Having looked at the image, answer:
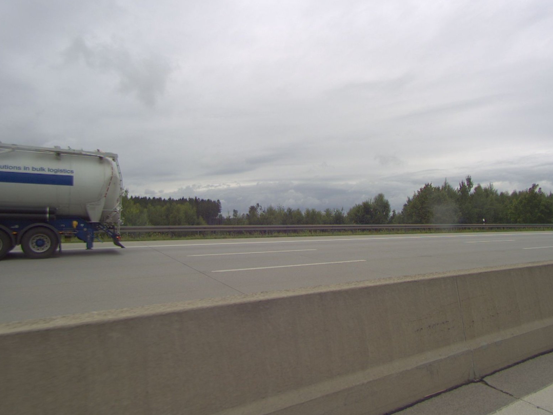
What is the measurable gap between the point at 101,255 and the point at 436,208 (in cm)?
3963

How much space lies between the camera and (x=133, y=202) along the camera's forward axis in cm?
1354

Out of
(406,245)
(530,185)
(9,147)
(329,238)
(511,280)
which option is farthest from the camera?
(530,185)

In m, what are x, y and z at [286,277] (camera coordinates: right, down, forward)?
(0.25, 1.74, 9.05)

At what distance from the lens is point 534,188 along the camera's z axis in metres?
54.1

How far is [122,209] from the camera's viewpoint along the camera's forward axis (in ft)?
44.2

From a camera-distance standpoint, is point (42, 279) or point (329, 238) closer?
point (42, 279)

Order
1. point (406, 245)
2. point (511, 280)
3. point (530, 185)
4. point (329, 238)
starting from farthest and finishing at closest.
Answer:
1. point (530, 185)
2. point (329, 238)
3. point (406, 245)
4. point (511, 280)

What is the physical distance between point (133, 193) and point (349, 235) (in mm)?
14491

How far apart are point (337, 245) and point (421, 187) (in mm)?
31462

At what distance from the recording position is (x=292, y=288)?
2.52 metres

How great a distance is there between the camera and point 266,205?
79.1m

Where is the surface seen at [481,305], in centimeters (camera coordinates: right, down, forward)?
(203, 94, 353)

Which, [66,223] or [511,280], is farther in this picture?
[66,223]

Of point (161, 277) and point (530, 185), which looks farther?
point (530, 185)

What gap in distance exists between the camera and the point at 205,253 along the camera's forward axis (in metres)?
13.2

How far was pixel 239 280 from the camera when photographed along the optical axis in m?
8.71

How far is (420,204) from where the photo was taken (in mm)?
43733

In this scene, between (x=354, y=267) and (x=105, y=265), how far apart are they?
24.5ft

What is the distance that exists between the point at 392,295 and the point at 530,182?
62763 mm

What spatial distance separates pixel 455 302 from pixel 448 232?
27794 millimetres

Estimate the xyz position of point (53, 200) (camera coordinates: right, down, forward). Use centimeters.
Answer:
(-779, -24, 1214)

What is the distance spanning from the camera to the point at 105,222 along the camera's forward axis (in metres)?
13.3
